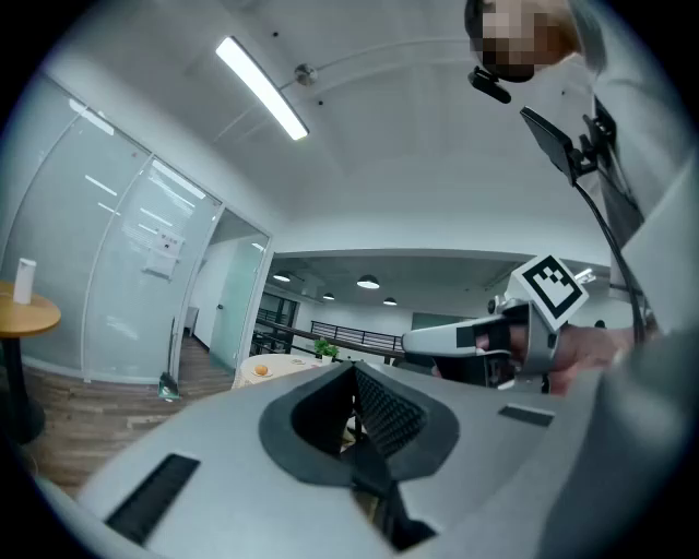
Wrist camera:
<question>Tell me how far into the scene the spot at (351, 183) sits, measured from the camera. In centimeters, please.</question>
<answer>~246.8 cm.</answer>
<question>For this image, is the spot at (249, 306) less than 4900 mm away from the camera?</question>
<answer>Yes.</answer>
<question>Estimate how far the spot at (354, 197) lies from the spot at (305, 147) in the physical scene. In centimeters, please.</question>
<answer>~116.4 cm.</answer>
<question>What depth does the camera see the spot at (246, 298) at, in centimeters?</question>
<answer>~236.6 cm.</answer>
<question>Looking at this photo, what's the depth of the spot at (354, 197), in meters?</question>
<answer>~2.371 m.</answer>
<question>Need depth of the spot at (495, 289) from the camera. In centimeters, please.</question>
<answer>~538.9 cm.</answer>
